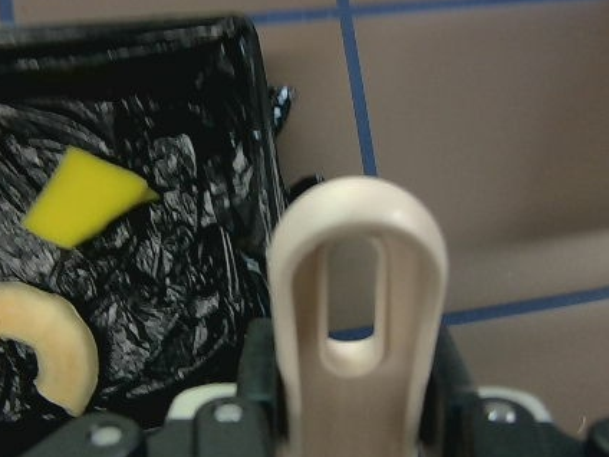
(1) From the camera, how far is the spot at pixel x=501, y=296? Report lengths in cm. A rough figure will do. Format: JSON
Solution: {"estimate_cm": 53}
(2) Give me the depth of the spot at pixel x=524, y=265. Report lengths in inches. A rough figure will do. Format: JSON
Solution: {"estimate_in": 21}
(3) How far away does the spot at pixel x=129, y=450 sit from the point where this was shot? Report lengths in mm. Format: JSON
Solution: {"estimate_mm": 99}
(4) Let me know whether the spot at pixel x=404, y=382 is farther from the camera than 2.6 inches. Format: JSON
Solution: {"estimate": true}
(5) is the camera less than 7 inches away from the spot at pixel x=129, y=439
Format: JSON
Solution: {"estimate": true}
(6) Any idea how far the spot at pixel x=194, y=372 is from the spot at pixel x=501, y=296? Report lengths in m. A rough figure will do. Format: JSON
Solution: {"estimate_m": 0.25}
